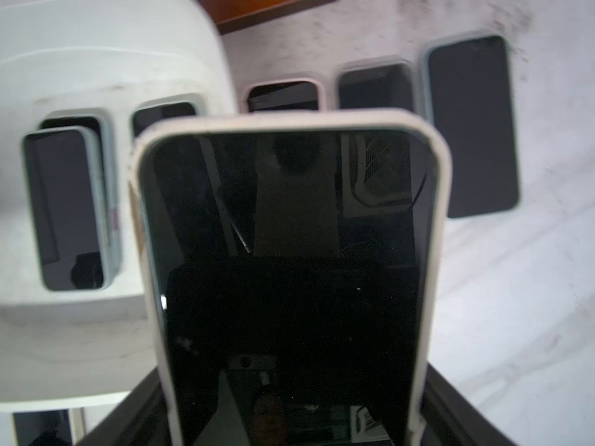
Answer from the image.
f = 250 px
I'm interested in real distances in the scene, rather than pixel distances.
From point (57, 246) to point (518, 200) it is 45.9 cm.
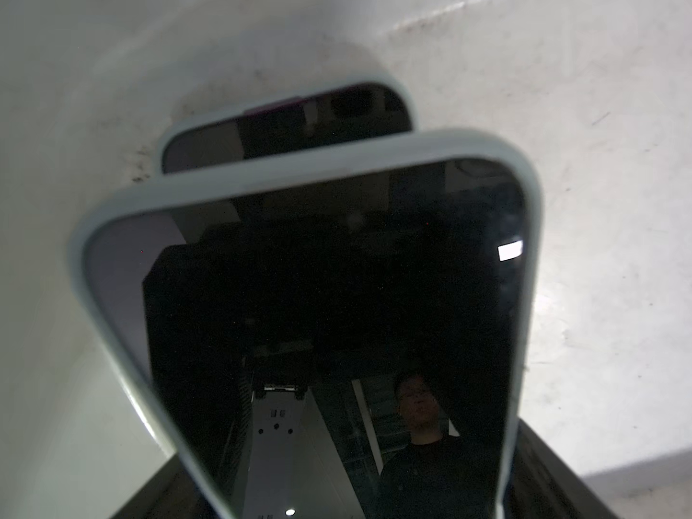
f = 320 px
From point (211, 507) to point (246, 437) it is 1.8 cm.
